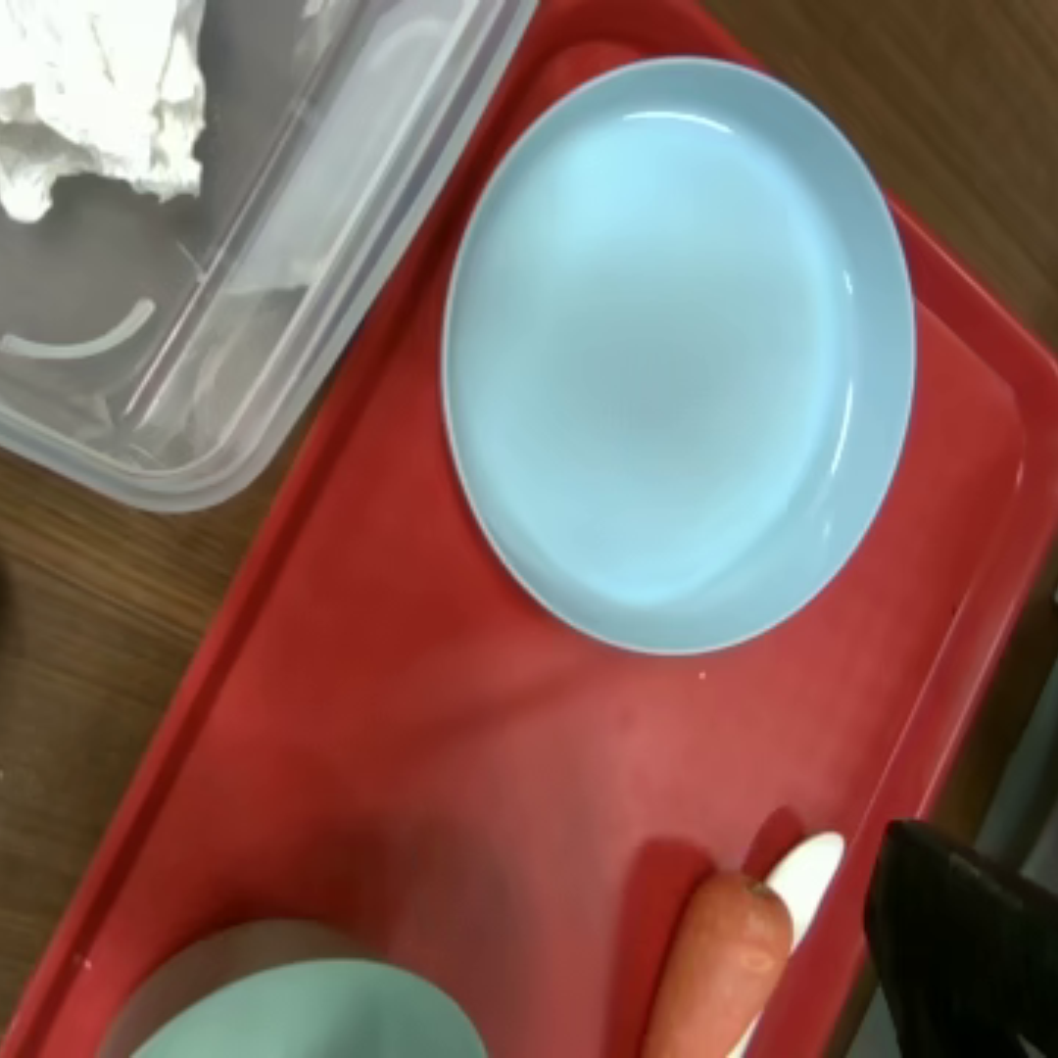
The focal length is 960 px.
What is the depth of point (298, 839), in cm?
28.8
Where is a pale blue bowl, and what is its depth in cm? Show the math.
Position in the image: (683, 310)
Edges: (678, 60), (678, 653)
Size in the image = 653 - 60 = 593 px
Physical size ≈ 18.8 cm
Depth = focal length * physical size / size in the image = 960 * 18.8 / 593 = 30.4 cm
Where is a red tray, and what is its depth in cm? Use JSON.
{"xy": [448, 780], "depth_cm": 30.6}
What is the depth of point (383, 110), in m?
0.249
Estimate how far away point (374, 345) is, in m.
0.276
